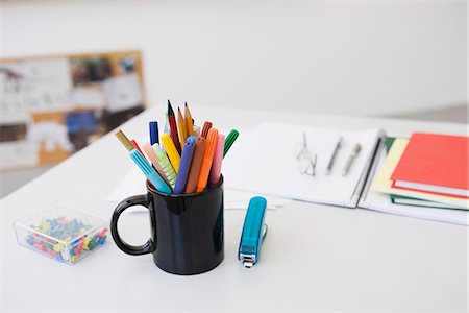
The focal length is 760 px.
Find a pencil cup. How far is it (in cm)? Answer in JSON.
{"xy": [179, 230], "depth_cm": 77.9}
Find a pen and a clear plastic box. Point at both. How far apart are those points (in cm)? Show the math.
Pen: pixel (206, 160), depth ≈ 76.1 cm
Clear plastic box: pixel (63, 233), depth ≈ 84.8 cm
Gap across the image ≈ 18.3 cm
Depth gap = 84.8 − 76.1 = 8.7 cm
Total distance = √(gap across the image² + depth gap²) = √(18.3² + 8.7²) = 20.3 cm
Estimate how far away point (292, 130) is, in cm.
115.1
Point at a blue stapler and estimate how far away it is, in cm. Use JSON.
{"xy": [252, 232], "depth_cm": 82.7}
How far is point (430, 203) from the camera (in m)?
0.917
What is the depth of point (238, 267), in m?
0.811
